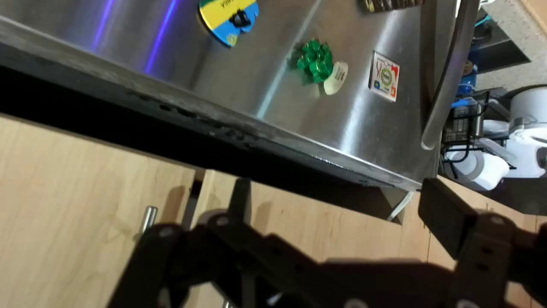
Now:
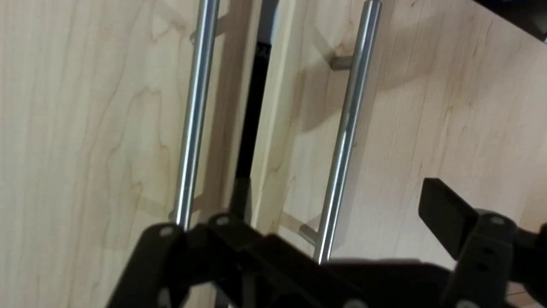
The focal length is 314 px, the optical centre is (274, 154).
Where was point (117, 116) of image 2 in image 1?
[68, 298]
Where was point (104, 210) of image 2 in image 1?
out of view
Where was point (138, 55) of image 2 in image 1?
[91, 255]
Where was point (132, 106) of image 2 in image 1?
[80, 290]
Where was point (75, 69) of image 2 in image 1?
[47, 269]
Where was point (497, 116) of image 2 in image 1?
hidden
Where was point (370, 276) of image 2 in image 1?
on the gripper
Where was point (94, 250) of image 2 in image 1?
out of view
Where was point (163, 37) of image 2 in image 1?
[110, 242]
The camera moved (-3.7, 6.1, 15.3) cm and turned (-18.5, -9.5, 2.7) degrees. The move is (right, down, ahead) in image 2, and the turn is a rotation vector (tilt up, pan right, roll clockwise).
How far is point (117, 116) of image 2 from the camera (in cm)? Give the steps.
Same point in image 1: (68, 298)
Lens distortion: small
With the camera's turn undone = (68, 298) rotated by (18.5, 9.5, -2.7) degrees = (153, 188)
Shift in y = 188 − 116 = 72 px
Pixels from centre = 188 − 154 = 34 px
Depth = (focal length × move down − pixels from centre × move ahead) ÷ shift = (314 × 6.1 − 34 × 15.3) ÷ 72 = (1915.4 − 520.2) ÷ 72 = 1395.2 ÷ 72 = 19.4 cm
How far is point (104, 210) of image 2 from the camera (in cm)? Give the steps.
Same point in image 1: out of view, so can't triangulate
Depth by eye ≈ 20.6 cm
